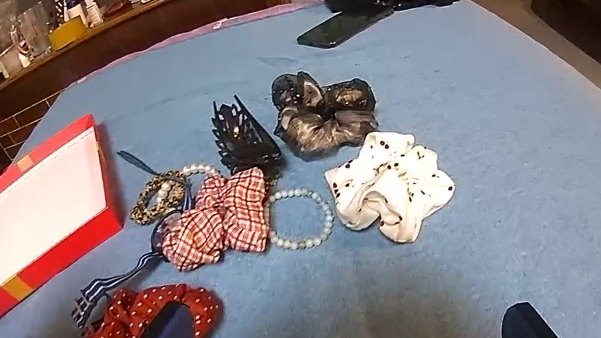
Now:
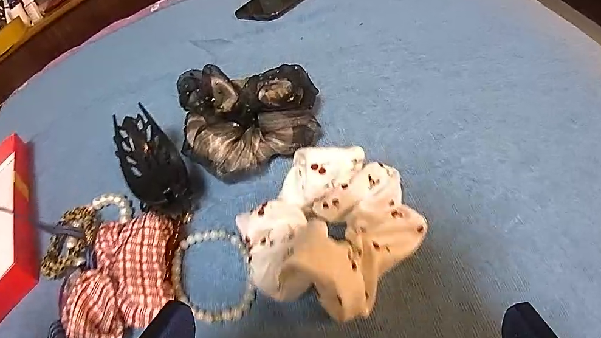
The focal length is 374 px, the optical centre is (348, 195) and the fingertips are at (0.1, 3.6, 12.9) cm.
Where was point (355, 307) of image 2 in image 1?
[409, 230]
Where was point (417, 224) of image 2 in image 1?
[448, 184]
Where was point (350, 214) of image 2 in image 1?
[405, 174]
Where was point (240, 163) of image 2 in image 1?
[320, 145]
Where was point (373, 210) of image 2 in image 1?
[420, 172]
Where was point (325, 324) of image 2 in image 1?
[383, 248]
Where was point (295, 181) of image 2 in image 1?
[368, 151]
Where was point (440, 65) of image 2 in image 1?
[466, 91]
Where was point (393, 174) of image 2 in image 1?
[433, 154]
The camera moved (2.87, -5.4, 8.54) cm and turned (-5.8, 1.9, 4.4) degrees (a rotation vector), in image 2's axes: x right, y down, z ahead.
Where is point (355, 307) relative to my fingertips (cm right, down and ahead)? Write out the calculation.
In image 1: (409, 230)
Lens distortion: small
Without the rotation = (409, 230) rotated by (5.8, -1.9, -4.4) degrees = (397, 188)
Shift in y = 188 - 307 = -119 px
Pixels from centre = 188 - 195 = -7 px
Depth = (focal length * move down - pixels from centre * move ahead) / shift = (374 * (-5.4) - (-7) * 8.54) / (-119) = (-2019.6 - (-59.78)) / (-119) = -1959.82 / (-119) = 16.5 cm
Right of the camera ~ 0.3 cm
Down from the camera ~ 5.1 cm
Offset = (right, down, depth) - fingertips = (0.3, 5.1, 16.5) - (0.1, 3.6, 12.9) = (0.2, 1.5, 3.6) cm
Would the fingertips close on that exact spot? no
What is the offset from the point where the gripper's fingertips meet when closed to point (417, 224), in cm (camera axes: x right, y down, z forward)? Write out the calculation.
In image 1: (448, 184)
Lens distortion: small
Without the rotation = (448, 184) rotated by (5.8, -1.9, -4.4) degrees = (433, 139)
Shift in y = 139 - 224 = -85 px
Pixels from centre = 139 - 195 = -56 px
Depth = (focal length * move down - pixels from centre * move ahead) / shift = (374 * (-5.4) - (-56) * 8.54) / (-85) = (-2019.6 - (-478.24)) / (-85) = -1541.36 / (-85) = 18.1 cm
Right of the camera = (x - centre x) * depth / focal length = (417 - 348) * 18.1 / 374 = 3.3 cm
Down from the camera = (y - centre y) * depth / focal length = (224 - 195) * 18.1 / 374 = 1.4 cm
Offset = (right, down, depth) - fingertips = (3.3, 1.4, 18.1) - (0.1, 3.6, 12.9) = (3.2, -2.2, 5.2) cm
Would the fingertips close on that exact spot? no
